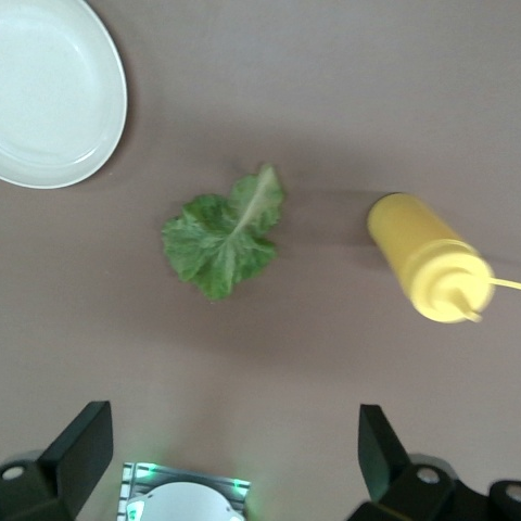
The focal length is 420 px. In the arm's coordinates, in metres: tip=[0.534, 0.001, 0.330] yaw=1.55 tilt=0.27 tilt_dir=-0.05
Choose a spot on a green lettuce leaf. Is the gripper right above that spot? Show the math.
Green lettuce leaf: at (217, 246)
Going straight down, the gripper lands at: (256, 206)
Gap right in the picture ≈ -0.044 m
Gap up in the picture ≈ -0.046 m
Picture right, in the arm's axes = (cos(yaw), sin(yaw)) = (cos(1.55), sin(1.55)) = (0.021, 1.000)
Picture up, in the arm's axes = (-sin(yaw), cos(yaw)) = (-1.000, 0.021)
Move = gap right * picture right + gap up * picture up = -0.044 * (0.021, 1.000) + (-0.046) * (-1.000, 0.021) = (0.045, -0.045) m
New position = tip + move = (0.534, 0.001) + (0.045, -0.045) = (0.579, -0.044) m
Distance to move = sqrt(0.045^2 + (-0.045)^2) = 0.064 m
Lined up (within 0.02 m)? 0.064 >= 0.02, so no
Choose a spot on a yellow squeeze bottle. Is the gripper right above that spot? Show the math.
Yellow squeeze bottle: at (449, 282)
Going straight down, the gripper lands at: (256, 206)
Gap right in the picture ≈ 0.147 m
Gap up in the picture ≈ -0.016 m
Picture right, in the arm's axes = (cos(yaw), sin(yaw)) = (cos(1.55), sin(1.55)) = (0.021, 1.000)
Picture up, in the arm's axes = (-sin(yaw), cos(yaw)) = (-1.000, 0.021)
Move = gap right * picture right + gap up * picture up = 0.147 * (0.021, 1.000) + (-0.016) * (-1.000, 0.021) = (0.019, 0.147) m
New position = tip + move = (0.534, 0.001) + (0.019, 0.147) = (0.553, 0.148) m
Distance to move = sqrt(0.019^2 + 0.147^2) = 0.148 m
Lined up (within 0.02 m)? 0.148 >= 0.02, so no
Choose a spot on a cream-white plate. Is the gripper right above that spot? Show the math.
Cream-white plate: at (22, 86)
Going straight down, the gripper lands at: (256, 206)
Gap right in the picture ≈ -0.232 m
Gap up in the picture ≈ 0.124 m
Picture right, in the arm's axes = (cos(yaw), sin(yaw)) = (cos(1.55), sin(1.55)) = (0.021, 1.000)
Picture up, in the arm's axes = (-sin(yaw), cos(yaw)) = (-1.000, 0.021)
Move = gap right * picture right + gap up * picture up = -0.232 * (0.021, 1.000) + 0.124 * (-1.000, 0.021) = (-0.129, -0.229) m
New position = tip + move = (0.534, 0.001) + (-0.129, -0.229) = (0.405, -0.228) m
Distance to move = sqrt((-0.129)^2 + (-0.229)^2) = 0.263 m
Lined up (within 0.02 m)? 0.263 >= 0.02, so no
